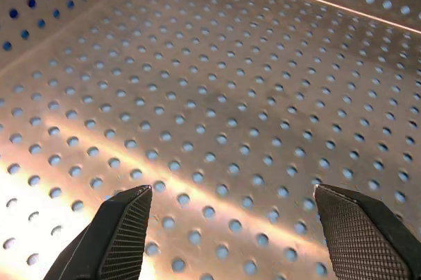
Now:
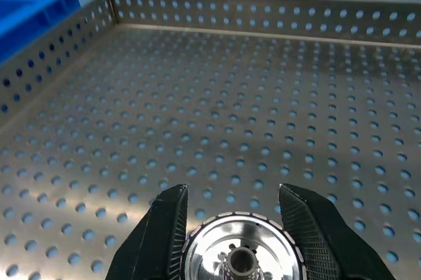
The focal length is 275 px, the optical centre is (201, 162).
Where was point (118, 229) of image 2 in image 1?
hidden
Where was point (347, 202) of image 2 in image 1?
hidden
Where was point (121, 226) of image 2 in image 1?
hidden
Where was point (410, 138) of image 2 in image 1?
out of view
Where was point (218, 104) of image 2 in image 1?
[265, 67]
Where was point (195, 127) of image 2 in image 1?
[235, 89]
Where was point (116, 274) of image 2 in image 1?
on the gripper
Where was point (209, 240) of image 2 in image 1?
moved
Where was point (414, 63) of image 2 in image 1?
out of view
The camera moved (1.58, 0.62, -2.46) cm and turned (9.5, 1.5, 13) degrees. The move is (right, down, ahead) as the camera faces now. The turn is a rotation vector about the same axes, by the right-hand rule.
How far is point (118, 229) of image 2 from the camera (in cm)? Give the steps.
In image 1: hidden, so can't triangulate
Depth by eye ≈ 18.0 cm
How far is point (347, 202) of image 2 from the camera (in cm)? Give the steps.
In image 1: hidden, so can't triangulate
Depth by eye ≈ 18.5 cm
